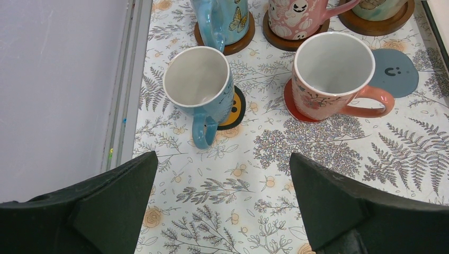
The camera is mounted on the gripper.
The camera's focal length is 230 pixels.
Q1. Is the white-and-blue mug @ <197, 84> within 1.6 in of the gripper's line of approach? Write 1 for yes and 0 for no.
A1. 0

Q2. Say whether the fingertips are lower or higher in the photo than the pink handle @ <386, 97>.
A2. lower

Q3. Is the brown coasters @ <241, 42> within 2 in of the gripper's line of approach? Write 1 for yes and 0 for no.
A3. 0

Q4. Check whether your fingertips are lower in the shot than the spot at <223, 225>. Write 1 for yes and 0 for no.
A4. 0

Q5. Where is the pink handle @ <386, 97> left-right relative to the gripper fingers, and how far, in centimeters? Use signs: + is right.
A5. 17.3

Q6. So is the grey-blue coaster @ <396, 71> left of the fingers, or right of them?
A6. right

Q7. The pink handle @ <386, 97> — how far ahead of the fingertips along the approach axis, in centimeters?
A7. 9.9

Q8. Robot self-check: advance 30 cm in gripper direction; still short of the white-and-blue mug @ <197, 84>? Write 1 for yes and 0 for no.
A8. 0

